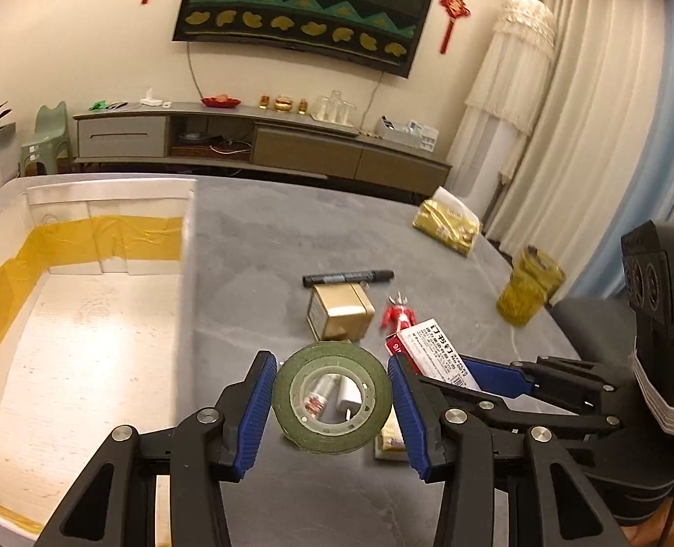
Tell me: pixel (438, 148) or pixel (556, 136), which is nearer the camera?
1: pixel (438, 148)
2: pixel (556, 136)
2: pixel (556, 136)
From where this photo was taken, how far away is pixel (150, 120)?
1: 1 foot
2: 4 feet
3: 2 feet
2: 4 feet
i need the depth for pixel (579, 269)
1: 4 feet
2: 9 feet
1: 4 feet
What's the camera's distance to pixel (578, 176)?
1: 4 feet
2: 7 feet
1: 4 feet
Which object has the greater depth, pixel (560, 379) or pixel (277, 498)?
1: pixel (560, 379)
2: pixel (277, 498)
2: pixel (277, 498)
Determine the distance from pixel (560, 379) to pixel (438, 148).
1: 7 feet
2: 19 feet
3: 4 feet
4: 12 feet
1: 7 feet
